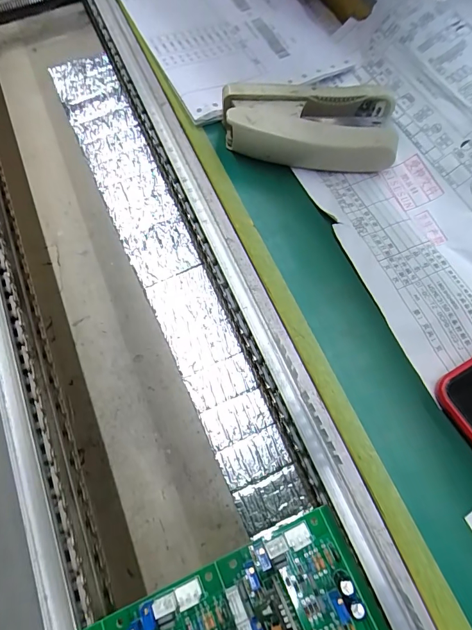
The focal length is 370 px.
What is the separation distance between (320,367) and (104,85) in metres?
0.441

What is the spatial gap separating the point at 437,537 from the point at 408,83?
0.294m

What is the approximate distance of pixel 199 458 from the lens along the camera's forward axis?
0.992 ft

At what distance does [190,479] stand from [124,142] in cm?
35.7

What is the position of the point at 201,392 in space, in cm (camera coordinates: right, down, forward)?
(-3.0, 6.7, 31.3)

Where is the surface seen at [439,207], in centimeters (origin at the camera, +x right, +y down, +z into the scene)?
(13.6, -7.2, 24.5)

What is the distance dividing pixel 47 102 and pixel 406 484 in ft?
1.799

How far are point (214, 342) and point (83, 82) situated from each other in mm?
374

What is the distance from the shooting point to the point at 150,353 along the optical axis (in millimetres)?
334

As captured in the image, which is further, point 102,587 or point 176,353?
point 176,353

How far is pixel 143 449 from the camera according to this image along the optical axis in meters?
0.305

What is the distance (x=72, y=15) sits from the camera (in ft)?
1.627

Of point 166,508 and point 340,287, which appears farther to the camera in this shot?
point 166,508

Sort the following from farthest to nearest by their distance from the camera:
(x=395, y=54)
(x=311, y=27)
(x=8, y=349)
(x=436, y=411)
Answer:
(x=311, y=27) → (x=395, y=54) → (x=8, y=349) → (x=436, y=411)

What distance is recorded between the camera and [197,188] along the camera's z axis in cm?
25.8

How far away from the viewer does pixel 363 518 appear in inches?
7.23

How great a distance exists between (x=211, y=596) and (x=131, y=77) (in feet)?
1.217

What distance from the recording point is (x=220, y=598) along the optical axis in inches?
7.16

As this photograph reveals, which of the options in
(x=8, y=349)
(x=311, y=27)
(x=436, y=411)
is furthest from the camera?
(x=311, y=27)

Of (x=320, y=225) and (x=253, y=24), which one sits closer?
(x=320, y=225)

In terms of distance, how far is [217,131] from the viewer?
0.271 m

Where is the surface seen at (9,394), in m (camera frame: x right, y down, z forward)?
(-0.133, 0.047, 0.214)

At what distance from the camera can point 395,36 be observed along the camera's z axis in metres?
0.273
